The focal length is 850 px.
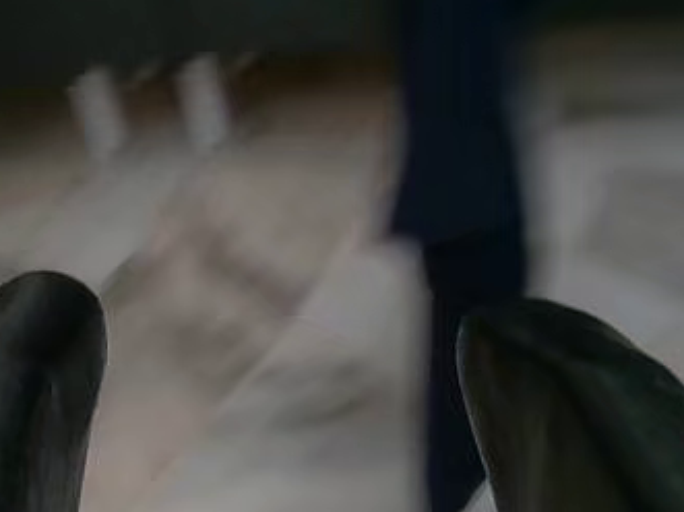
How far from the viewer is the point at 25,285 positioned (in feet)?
0.310

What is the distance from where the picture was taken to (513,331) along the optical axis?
0.294ft

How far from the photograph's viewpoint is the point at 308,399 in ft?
3.232

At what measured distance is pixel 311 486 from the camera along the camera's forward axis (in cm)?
90.6

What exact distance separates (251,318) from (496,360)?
101.4cm

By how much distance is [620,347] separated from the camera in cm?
8.2

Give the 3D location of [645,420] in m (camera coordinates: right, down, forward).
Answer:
(0.025, 0.014, 0.073)

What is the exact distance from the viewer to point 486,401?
0.098 m

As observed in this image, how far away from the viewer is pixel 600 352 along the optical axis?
0.081 m

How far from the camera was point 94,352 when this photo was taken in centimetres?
9.9

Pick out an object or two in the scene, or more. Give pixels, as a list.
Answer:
- navy garment [465,98]

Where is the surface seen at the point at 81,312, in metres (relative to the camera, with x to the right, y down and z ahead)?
(-0.030, 0.007, 0.095)
